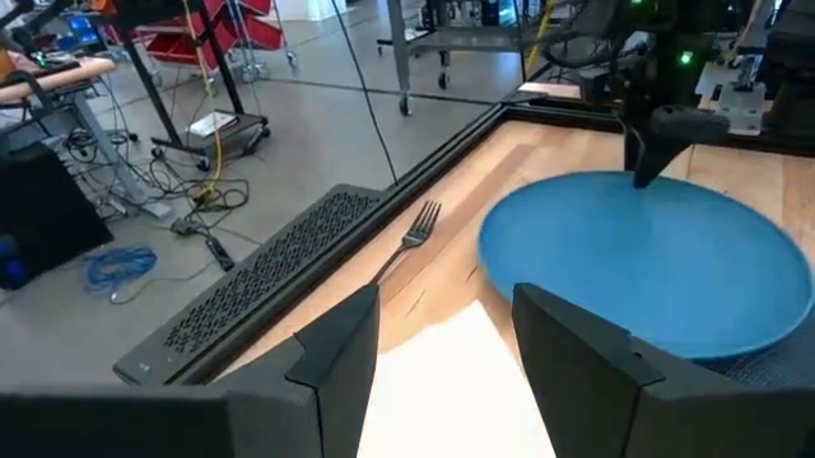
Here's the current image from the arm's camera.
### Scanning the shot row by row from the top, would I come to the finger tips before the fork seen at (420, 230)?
no

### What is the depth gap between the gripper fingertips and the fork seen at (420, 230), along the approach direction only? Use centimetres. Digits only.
33.6

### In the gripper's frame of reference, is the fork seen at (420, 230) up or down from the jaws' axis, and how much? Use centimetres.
9.9 down

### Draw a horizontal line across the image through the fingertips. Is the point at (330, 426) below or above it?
below

